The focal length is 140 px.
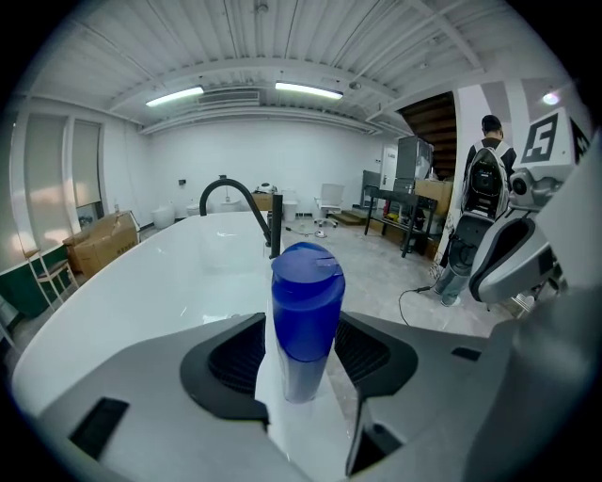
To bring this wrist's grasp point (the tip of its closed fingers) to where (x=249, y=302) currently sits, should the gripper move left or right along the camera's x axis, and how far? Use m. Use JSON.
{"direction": "left", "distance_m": 0.328}

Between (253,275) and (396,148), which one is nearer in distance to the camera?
(253,275)

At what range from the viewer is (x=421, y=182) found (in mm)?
1739

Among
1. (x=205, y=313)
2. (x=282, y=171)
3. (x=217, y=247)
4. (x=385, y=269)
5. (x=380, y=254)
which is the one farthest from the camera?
(x=282, y=171)

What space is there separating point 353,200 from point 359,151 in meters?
1.440

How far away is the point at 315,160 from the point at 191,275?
3.622 m

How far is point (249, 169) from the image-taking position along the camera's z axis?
3136mm

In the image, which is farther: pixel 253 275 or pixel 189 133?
pixel 189 133

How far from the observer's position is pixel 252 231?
109.3cm

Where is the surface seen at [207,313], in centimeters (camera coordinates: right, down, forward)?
(-55.1, 42.0, 70.0)

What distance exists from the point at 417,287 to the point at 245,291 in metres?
1.601

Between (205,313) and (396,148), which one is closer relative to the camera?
(205,313)

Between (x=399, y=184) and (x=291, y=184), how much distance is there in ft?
8.197

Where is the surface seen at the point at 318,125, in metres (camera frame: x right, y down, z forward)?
(0.449, -2.983, 3.029)

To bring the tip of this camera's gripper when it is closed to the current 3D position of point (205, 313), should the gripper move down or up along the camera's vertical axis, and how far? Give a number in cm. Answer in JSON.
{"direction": "down", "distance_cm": 36.8}

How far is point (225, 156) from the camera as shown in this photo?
2887 mm

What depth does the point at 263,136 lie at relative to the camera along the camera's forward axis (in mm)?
2902

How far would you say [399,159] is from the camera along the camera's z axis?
2325mm

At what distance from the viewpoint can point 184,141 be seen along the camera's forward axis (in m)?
2.470

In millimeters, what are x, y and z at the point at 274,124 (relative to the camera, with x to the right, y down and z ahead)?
(-646, -2849, 2842)

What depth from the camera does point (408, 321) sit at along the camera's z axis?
0.846m

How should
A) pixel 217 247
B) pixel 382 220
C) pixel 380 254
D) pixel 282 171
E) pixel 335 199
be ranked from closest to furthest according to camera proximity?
pixel 217 247
pixel 380 254
pixel 382 220
pixel 335 199
pixel 282 171

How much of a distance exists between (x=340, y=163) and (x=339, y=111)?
4.494 ft

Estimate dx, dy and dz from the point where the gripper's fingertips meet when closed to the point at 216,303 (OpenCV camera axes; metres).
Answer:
(-0.536, 0.334, 0.667)

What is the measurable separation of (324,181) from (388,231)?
208.8 cm

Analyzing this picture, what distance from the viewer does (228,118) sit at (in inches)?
98.44

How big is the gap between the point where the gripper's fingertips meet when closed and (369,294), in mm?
1256
